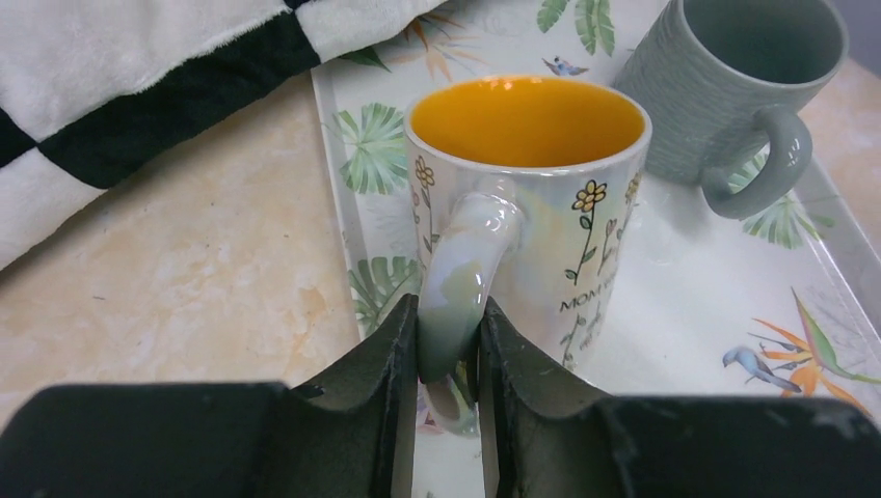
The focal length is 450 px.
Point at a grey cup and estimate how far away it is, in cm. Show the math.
Pixel: (744, 88)
Edge pixels: (648, 32), (808, 130)
Size in the image = sqrt((808 - 648)^2 + (130 - 32)^2) = 188 px
Physical size ≈ 9.6 cm
Distance from the camera = focal length * physical size / size in the image = 450 * 9.6 / 188 = 23.0 cm
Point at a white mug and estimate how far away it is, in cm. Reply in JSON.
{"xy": [527, 144], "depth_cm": 20.1}
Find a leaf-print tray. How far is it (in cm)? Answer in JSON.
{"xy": [744, 306], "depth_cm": 26.6}
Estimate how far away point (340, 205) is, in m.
0.267
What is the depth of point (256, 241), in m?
0.278
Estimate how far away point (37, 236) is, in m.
0.244
